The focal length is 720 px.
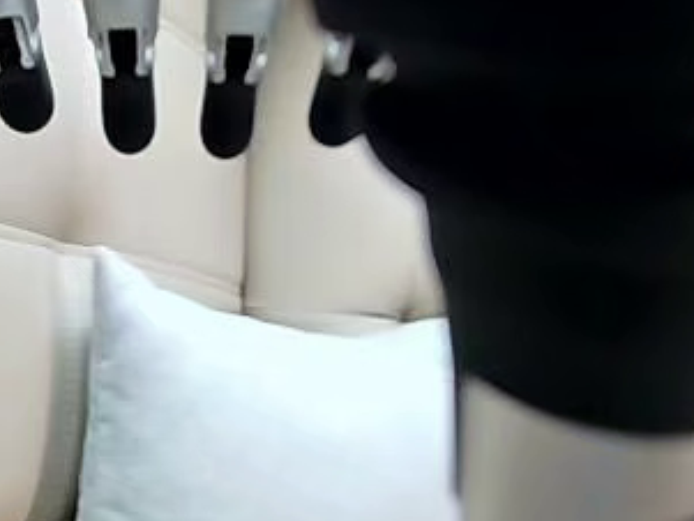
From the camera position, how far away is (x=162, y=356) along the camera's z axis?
516 mm

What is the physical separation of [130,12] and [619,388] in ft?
0.443

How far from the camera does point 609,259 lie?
0.057 meters

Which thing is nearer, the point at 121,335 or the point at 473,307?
the point at 473,307

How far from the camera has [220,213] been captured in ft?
2.475

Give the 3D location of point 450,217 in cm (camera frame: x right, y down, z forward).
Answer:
(0.9, -0.4, 6.5)

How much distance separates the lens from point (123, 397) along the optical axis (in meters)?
0.503

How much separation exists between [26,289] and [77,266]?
2.21 inches

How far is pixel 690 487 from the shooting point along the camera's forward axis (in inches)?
2.64

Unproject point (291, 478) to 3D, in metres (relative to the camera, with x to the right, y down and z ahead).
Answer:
(-0.041, 0.162, 0.536)

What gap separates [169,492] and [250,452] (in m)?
0.065

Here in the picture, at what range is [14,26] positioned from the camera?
13.9cm

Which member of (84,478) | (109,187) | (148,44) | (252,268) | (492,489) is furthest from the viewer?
(252,268)

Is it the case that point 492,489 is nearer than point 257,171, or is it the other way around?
point 492,489

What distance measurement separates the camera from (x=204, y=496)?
50.3 centimetres

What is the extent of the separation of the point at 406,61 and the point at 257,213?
73.6 cm

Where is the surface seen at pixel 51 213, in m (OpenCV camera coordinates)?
(-0.218, -0.035, 0.512)

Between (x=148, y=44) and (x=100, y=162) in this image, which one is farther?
(x=100, y=162)

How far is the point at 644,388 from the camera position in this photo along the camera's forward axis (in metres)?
0.060

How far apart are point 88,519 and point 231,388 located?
5.31 inches

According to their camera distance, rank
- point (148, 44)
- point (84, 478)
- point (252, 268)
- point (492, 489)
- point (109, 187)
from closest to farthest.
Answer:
1. point (492, 489)
2. point (148, 44)
3. point (84, 478)
4. point (109, 187)
5. point (252, 268)

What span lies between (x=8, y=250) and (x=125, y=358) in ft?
0.372

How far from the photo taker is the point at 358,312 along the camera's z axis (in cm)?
79.0
